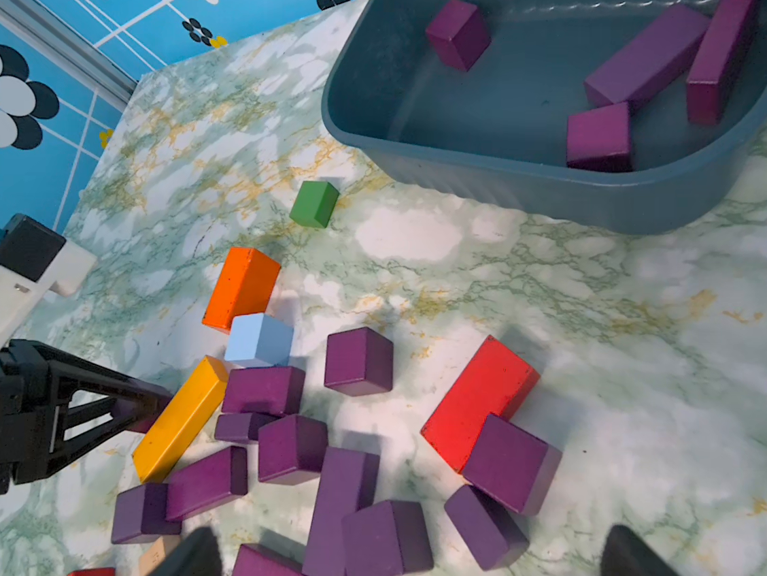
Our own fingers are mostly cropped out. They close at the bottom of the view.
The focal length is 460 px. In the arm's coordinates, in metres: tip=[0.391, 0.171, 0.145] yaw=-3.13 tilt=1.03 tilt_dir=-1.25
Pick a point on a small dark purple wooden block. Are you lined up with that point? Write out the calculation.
Small dark purple wooden block: at (347, 483)
Where the gripper would land if lowered straight down: (540, 555)
Offset right in the image ≈ -0.093 m
Offset up in the image ≈ 0.030 m
Image right, in the arm's axes = (cos(yaw), sin(yaw)) = (cos(-3.13), sin(-3.13)) = (-1.000, -0.012)
Image up, in the arm's axes = (-sin(yaw), cos(yaw)) = (0.012, -1.000)
Move = offset right × image right + offset up × image up = -0.093 × (-1.000, -0.012) + 0.030 × (0.012, -1.000) = (0.093, -0.029) m
New position = tip + move = (0.391, 0.171) + (0.093, -0.029) = (0.484, 0.142) m
Length of the move = √(0.093² + (-0.029)²) = 0.097 m
Lined up (within 0.02 m)? 0.097 ≥ 0.02, so no
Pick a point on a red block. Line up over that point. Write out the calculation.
Red block: at (497, 378)
Where the gripper would land if lowered straight down: (540, 555)
Offset right in the image ≈ -0.007 m
Offset up in the image ≈ 0.071 m
Image right, in the arm's axes = (cos(yaw), sin(yaw)) = (cos(-3.13), sin(-3.13)) = (-1.000, -0.012)
Image up, in the arm's axes = (-sin(yaw), cos(yaw)) = (0.012, -1.000)
Move = offset right × image right + offset up × image up = -0.007 × (-1.000, -0.012) + 0.071 × (0.012, -1.000) = (0.008, -0.071) m
New position = tip + move = (0.391, 0.171) + (0.008, -0.071) = (0.399, 0.100) m
Length of the move = √(0.008² + (-0.071)²) = 0.071 m
Lined up before moving (within 0.02 m)? 0.071 ≥ 0.02, so no
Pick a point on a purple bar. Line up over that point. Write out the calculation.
Purple bar: at (651, 60)
Where the gripper would land if lowered straight down: (540, 555)
Offset right in the image ≈ 0.094 m
Offset up in the image ≈ 0.216 m
Image right, in the arm's axes = (cos(yaw), sin(yaw)) = (cos(-3.13), sin(-3.13)) = (-1.000, -0.012)
Image up, in the arm's axes = (-sin(yaw), cos(yaw)) = (0.012, -1.000)
Move = offset right × image right + offset up × image up = 0.094 × (-1.000, -0.012) + 0.216 × (0.012, -1.000) = (-0.091, -0.217) m
New position = tip + move = (0.391, 0.171) + (-0.091, -0.217) = (0.300, -0.046) m
Length of the move = √((-0.091)² + (-0.217)²) = 0.235 m
Lined up before moving (within 0.02 m)? 0.235 ≥ 0.02, so no
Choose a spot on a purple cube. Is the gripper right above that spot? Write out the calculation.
Purple cube: at (456, 33)
Where the gripper would land if lowered straight down: (540, 555)
Offset right in the image ≈ -0.007 m
Offset up in the image ≈ 0.289 m
Image right, in the arm's axes = (cos(yaw), sin(yaw)) = (cos(-3.13), sin(-3.13)) = (-1.000, -0.012)
Image up, in the arm's axes = (-sin(yaw), cos(yaw)) = (0.012, -1.000)
Move = offset right × image right + offset up × image up = -0.007 × (-1.000, -0.012) + 0.289 × (0.012, -1.000) = (0.010, -0.289) m
New position = tip + move = (0.391, 0.171) + (0.010, -0.289) = (0.401, -0.118) m
Length of the move = √(0.010² + (-0.289)²) = 0.289 m
Lined up (within 0.02 m)? 0.289 ≥ 0.02, so no
